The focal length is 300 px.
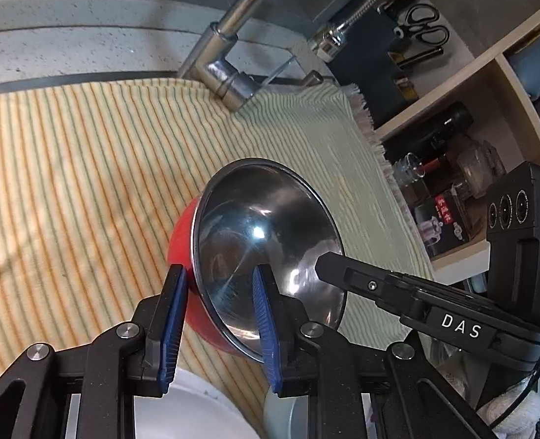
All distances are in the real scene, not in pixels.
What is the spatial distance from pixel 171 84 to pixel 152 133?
2.90 inches

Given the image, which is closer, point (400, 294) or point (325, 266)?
point (400, 294)

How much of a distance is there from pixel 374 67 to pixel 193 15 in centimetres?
36.8

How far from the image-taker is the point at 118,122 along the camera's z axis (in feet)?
0.76

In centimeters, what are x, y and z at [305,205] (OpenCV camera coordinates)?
(2.3, -0.8, 19.4)

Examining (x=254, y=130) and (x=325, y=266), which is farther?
(x=254, y=130)

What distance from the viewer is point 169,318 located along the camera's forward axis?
86 millimetres

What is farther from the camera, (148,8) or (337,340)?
(148,8)

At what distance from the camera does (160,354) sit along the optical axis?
0.07 meters

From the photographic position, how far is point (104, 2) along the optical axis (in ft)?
0.85

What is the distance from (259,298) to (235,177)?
0.252ft

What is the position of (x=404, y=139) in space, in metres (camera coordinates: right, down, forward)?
(0.287, -0.160, 0.576)

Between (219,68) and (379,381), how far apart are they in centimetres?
31.6

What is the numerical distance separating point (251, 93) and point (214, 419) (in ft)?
0.99

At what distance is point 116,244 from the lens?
0.20 m

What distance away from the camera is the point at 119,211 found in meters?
0.21

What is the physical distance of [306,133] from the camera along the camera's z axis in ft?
1.36

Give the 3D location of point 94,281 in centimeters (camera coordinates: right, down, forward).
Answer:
(-11.6, 4.4, 17.6)

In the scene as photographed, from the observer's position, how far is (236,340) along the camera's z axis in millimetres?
119

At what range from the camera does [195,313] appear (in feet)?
0.42

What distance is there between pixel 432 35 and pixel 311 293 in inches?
21.36

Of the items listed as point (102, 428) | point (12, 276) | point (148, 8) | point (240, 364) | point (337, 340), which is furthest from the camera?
point (148, 8)

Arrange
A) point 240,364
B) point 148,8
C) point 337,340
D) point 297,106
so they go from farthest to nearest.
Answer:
point 297,106
point 148,8
point 240,364
point 337,340
